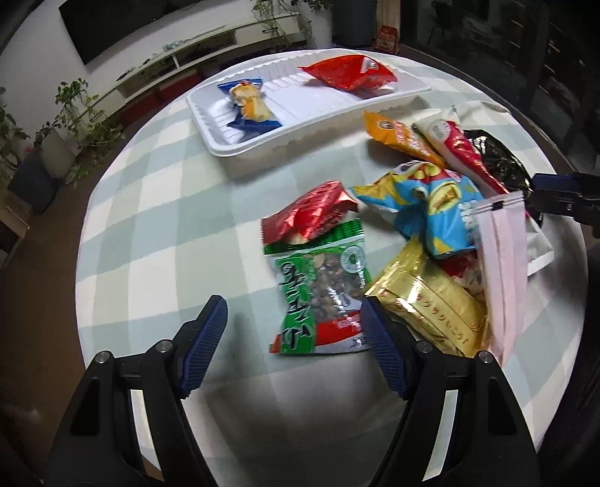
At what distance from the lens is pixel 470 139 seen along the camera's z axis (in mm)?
140

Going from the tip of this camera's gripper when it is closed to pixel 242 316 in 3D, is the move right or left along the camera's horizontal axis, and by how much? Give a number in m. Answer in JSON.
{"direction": "left", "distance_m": 0.030}

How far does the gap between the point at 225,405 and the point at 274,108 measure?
0.288 meters

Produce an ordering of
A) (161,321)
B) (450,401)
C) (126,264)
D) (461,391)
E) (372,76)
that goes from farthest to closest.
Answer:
(372,76), (126,264), (161,321), (450,401), (461,391)

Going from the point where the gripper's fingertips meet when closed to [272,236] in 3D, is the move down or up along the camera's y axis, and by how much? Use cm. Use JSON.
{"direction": "up", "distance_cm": 3.7}

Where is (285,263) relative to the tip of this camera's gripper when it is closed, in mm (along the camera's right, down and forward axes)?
(-4, -21, 10)

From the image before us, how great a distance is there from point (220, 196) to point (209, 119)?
0.112 meters

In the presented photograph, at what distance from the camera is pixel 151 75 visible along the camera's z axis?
4.156 ft

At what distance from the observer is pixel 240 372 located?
117 mm

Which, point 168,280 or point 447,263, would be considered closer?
point 447,263

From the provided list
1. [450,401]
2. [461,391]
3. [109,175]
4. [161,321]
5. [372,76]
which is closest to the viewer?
[461,391]

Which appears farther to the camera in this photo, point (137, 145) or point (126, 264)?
point (137, 145)

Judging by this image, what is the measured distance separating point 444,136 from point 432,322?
14.8 centimetres

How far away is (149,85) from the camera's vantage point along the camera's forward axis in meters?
1.210

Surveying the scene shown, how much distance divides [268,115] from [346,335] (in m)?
0.194

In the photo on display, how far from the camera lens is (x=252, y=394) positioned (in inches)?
4.33

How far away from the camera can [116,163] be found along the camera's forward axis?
0.835 feet

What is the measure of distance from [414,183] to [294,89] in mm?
233

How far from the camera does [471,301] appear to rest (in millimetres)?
106

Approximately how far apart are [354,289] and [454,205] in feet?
0.246

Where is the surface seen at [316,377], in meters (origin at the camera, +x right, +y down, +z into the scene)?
(0.013, 0.075, 0.111)

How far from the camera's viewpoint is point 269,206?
17.0 centimetres

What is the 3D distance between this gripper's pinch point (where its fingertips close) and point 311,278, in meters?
0.017

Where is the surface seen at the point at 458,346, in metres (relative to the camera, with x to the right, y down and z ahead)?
(0.096, 0.061, 0.098)

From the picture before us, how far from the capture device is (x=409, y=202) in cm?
12.6

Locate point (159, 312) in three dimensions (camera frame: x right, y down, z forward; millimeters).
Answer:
(-95, 52, 140)

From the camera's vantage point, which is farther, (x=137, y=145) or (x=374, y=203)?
(x=137, y=145)
